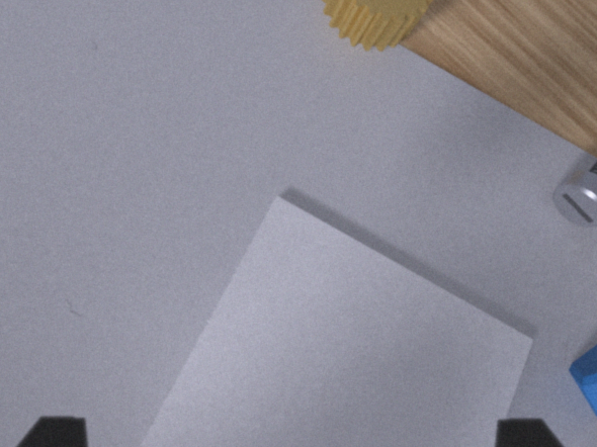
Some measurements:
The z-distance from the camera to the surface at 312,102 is 19 centimeters.
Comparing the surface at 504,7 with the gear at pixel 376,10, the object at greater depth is the surface at 504,7.
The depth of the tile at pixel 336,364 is 17 centimeters.
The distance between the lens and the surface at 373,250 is 18 centimeters.
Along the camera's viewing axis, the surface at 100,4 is 18 centimeters out.
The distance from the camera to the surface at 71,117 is 17 centimeters.
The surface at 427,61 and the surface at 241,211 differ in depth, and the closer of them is the surface at 241,211.
